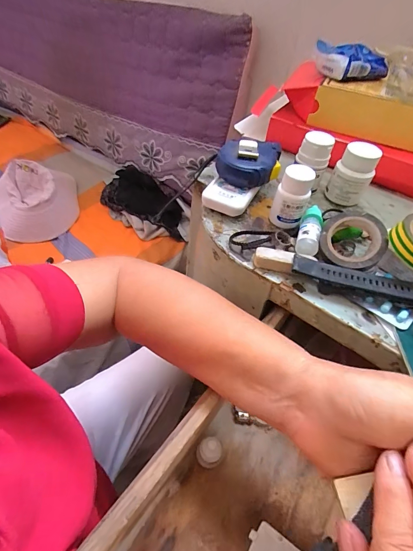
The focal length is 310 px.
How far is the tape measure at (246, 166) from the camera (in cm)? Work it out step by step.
Endpoints: (215, 162), (278, 162)
True size ≈ 7.1 cm
Size in pixels = 278 - 215 = 63 px
Depth = focal length * true size / size in pixels = 310 * 7.1 / 63 = 34.9 cm
